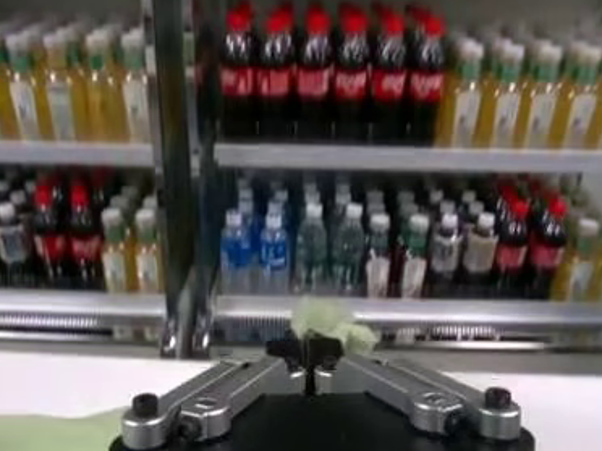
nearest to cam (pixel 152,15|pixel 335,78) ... pixel 152,15
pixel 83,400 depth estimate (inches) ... 12.4
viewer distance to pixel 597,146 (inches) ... 40.6
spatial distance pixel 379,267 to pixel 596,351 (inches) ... 19.2
